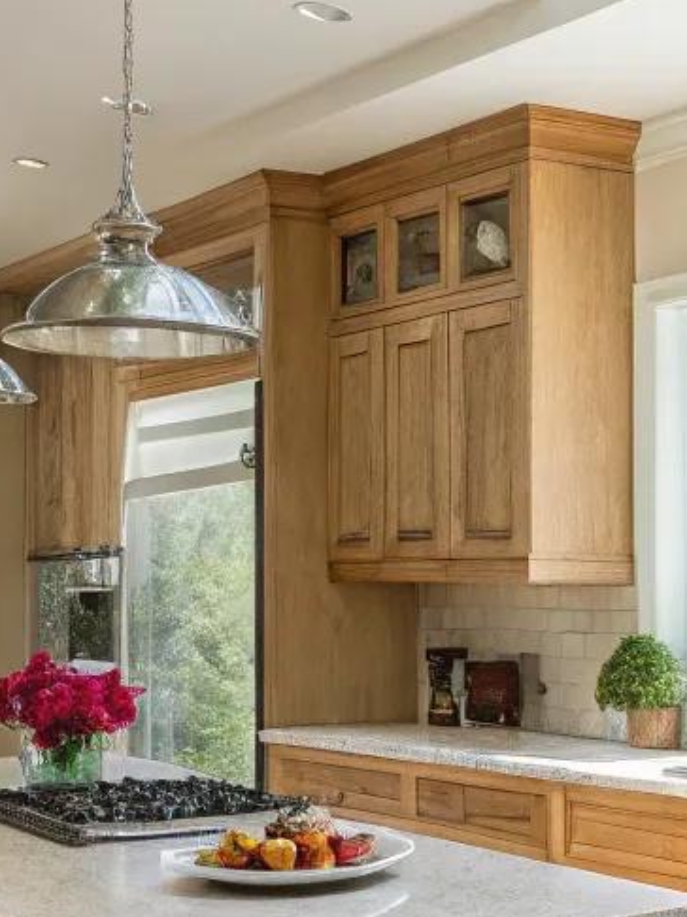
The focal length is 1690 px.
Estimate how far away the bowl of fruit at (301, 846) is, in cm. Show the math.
Edges: (161, 865), (411, 844)
True span ≈ 37.7 cm
Span in pixels = √((411 − 161)² + (865 − 844)²) = 251 px
Distance from the camera = focal length × true span / span in pixels = 1690 × 37.7 / 251 = 253.8 cm
